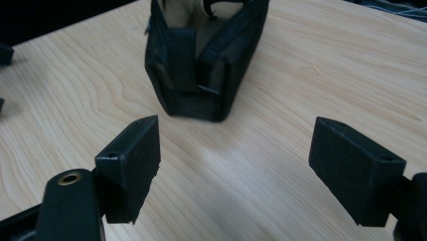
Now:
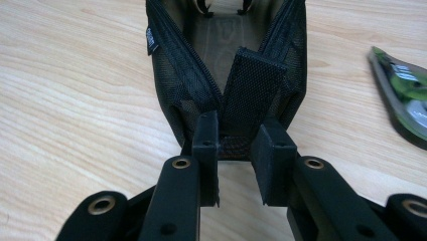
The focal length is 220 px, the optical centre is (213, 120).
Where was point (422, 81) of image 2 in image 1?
out of view
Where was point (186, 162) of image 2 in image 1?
on the gripper
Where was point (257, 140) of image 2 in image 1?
on the gripper
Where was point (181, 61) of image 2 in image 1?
moved
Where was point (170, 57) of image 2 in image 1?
moved
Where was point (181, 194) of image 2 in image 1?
on the gripper
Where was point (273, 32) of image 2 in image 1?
moved
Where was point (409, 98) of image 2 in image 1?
out of view
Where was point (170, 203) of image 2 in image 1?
on the gripper
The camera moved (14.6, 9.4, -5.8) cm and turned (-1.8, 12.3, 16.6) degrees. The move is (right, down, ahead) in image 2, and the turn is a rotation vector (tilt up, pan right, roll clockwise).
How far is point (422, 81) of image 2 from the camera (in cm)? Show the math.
In image 1: out of view, so can't triangulate
Estimated depth: about 15.9 cm
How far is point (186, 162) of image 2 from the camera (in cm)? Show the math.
In image 1: it moves with the camera, so can't triangulate
Estimated depth: about 7.2 cm
